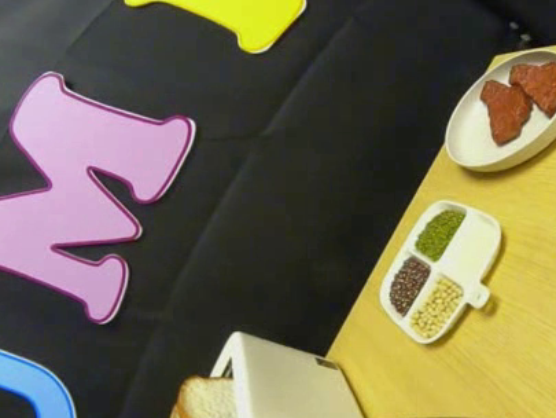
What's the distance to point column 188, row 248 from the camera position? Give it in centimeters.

67.7 centimeters

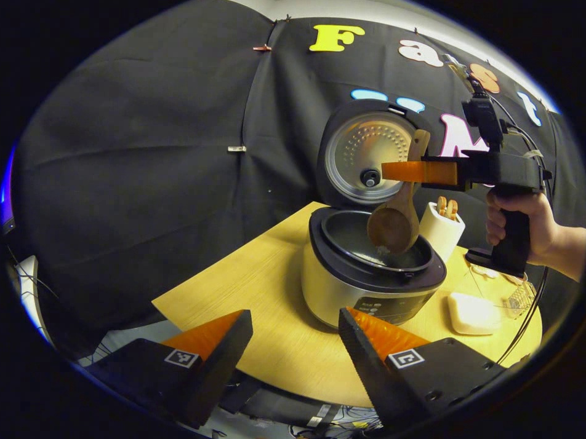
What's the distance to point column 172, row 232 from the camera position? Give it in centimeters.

68.3 centimeters

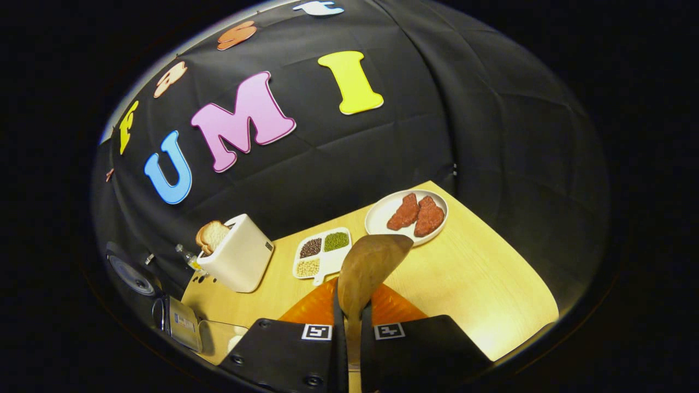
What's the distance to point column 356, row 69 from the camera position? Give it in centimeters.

45.6 centimeters

